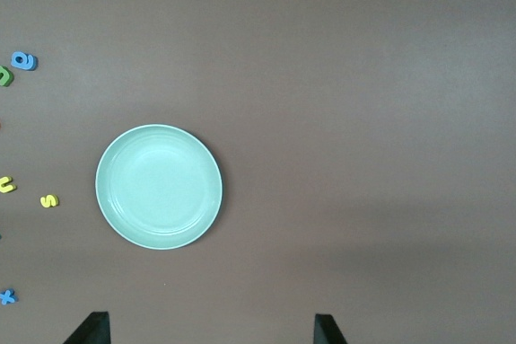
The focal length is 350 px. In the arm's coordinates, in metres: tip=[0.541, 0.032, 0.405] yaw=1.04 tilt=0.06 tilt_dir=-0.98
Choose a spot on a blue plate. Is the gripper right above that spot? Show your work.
Blue plate: pixel (159, 180)
Spot straight below the gripper: (235, 190)
Error right in the picture: about -0.123 m
Error up in the picture: about 0.017 m
Picture right, in the arm's axes = (cos(yaw), sin(yaw)) = (cos(1.04), sin(1.04)) = (0.506, 0.862)
Picture up, in the arm's axes = (-sin(yaw), cos(yaw)) = (-0.862, 0.506)
Move = error right * picture right + error up * picture up = -0.123 * (0.506, 0.862) + 0.017 * (-0.862, 0.506) = (-0.077, -0.097) m
Target = tip + move = (0.541, 0.032) + (-0.077, -0.097) = (0.464, -0.065) m
Distance to move = sqrt((-0.077)^2 + (-0.097)^2) = 0.124 m
Lined up (within 0.02 m)? 0.124 >= 0.02, so no
